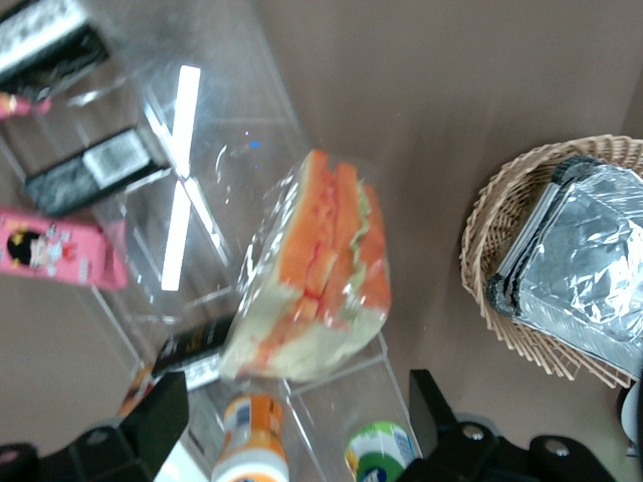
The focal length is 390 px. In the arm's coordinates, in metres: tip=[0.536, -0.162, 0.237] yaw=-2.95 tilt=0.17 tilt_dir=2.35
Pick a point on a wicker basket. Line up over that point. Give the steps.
Wicker basket: at (514, 176)
Where the gripper would land: (300, 355)
Offset right in the picture ~ 0.200 m
Offset up in the picture ~ 0.053 m
Picture right, in the arm's axes = (cos(yaw), sin(yaw)) = (cos(-2.95), sin(-2.95)) = (-0.982, -0.190)
Picture up, in the arm's axes = (-sin(yaw), cos(yaw)) = (0.190, -0.982)
Move = offset right * picture right + offset up * picture up = 0.200 * (-0.982, -0.190) + 0.053 * (0.190, -0.982) = (-0.186, -0.090) m
Target = tip + move = (0.536, -0.162) + (-0.186, -0.090) = (0.350, -0.252) m
Distance to move = sqrt((-0.186)**2 + (-0.090)**2) = 0.207 m
Lined up before moving (within 0.02 m)? 0.207 >= 0.02, so no
